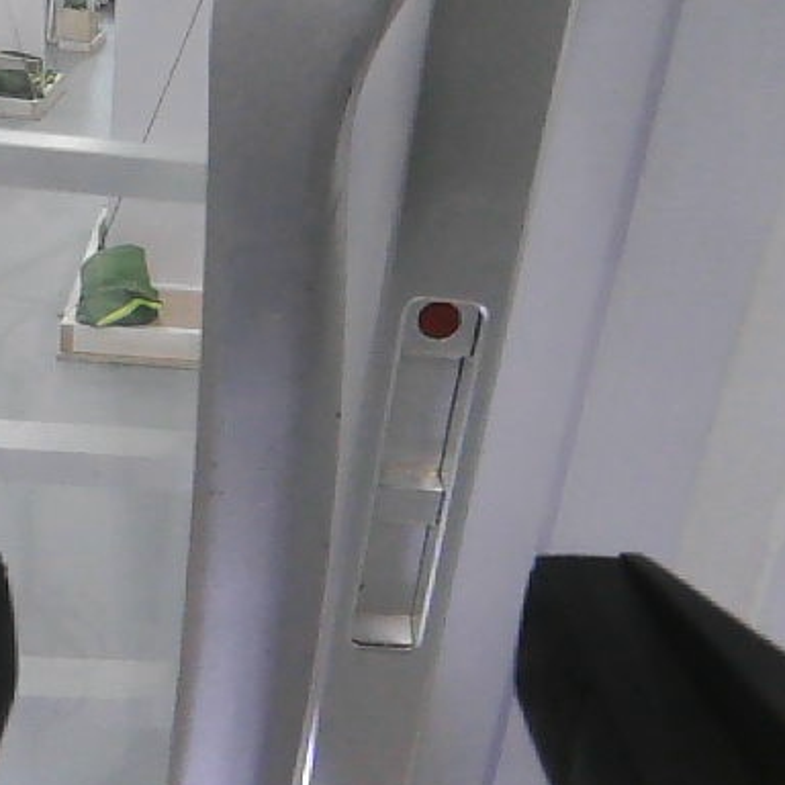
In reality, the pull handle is 1.7 centimeters wide.
